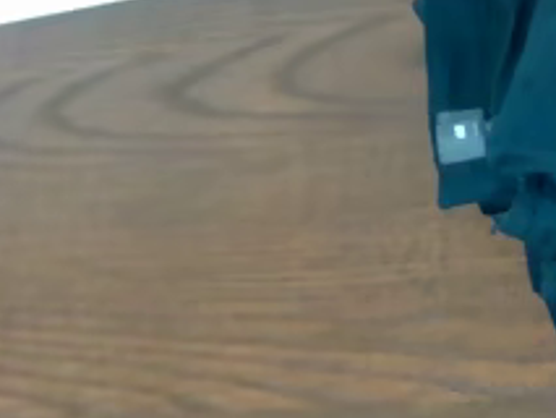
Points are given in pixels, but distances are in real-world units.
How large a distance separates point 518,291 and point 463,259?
42 mm

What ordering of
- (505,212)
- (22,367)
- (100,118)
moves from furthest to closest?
(100,118) → (22,367) → (505,212)

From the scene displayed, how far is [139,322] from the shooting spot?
60.1cm

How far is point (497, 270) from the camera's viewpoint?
1.647ft

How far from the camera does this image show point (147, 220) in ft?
2.097

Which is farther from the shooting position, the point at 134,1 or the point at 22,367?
the point at 134,1

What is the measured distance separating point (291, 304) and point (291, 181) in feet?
0.302

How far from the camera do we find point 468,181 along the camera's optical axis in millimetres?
482

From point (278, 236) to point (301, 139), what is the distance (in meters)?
0.075

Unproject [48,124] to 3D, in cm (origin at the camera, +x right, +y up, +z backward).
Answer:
(-17.8, 6.6, -72.9)

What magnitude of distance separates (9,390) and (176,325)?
0.431 feet

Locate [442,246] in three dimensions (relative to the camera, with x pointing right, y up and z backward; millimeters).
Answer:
(104, -24, -525)

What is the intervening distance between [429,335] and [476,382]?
0.139 ft

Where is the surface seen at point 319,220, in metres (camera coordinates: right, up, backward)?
(0.030, -0.008, -0.574)

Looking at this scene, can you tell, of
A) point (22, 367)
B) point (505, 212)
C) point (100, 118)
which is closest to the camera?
point (505, 212)

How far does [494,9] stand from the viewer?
506 millimetres

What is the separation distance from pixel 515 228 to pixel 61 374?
0.335m

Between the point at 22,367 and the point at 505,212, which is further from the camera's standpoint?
the point at 22,367

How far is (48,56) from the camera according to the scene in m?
0.767

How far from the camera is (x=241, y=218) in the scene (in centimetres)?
60.4

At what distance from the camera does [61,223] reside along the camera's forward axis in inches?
26.51

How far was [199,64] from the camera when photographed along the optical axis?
0.687 m
